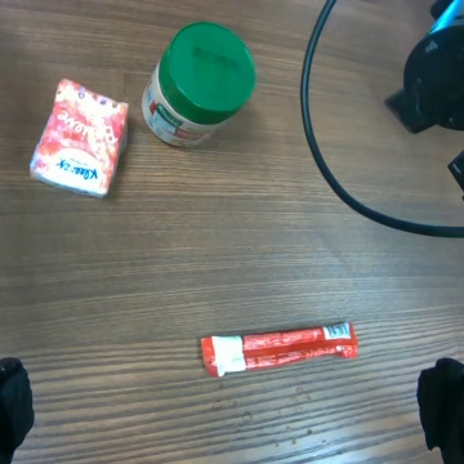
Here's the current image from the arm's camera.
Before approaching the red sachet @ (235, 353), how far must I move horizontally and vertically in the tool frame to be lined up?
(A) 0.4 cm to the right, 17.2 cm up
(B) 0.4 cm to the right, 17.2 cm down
(B) 0.4 cm to the right, 17.2 cm down
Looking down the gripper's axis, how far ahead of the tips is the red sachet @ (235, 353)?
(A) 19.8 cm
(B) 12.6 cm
(A) 19.8 cm
